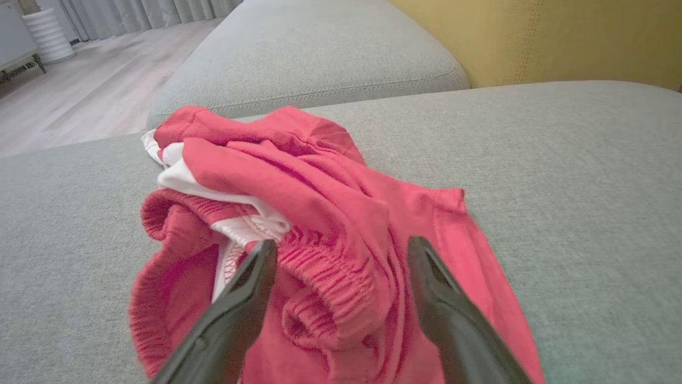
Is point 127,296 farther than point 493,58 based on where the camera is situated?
No

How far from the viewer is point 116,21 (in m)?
3.185

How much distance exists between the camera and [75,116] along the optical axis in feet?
5.100

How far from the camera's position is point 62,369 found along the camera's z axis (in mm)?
136

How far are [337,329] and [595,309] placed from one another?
123 mm

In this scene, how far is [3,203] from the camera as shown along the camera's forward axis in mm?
258

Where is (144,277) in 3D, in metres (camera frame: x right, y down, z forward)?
(-0.078, 0.034, 0.123)

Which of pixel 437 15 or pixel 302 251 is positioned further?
pixel 437 15

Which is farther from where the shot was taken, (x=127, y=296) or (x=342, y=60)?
(x=342, y=60)

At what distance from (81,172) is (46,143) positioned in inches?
58.15

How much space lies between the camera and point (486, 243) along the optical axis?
0.168m

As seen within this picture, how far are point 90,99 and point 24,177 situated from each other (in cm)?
182.5

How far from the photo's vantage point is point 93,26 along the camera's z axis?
3180 millimetres

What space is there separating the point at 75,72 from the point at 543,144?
9.828 feet

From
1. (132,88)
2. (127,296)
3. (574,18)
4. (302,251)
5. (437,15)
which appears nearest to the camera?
(302,251)

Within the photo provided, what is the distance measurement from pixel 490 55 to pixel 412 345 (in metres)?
0.522

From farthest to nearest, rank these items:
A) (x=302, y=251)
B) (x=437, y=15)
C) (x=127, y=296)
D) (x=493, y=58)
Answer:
(x=437, y=15) → (x=493, y=58) → (x=127, y=296) → (x=302, y=251)

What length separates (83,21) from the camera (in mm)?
3148

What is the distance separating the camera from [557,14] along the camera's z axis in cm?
42.9

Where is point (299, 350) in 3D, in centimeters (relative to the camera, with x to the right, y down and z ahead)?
(-1.6, 6.0, 11.7)

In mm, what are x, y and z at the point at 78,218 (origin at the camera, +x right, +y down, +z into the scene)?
(-188, 19, 224)

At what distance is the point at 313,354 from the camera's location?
0.115 meters

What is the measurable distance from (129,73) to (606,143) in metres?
2.444
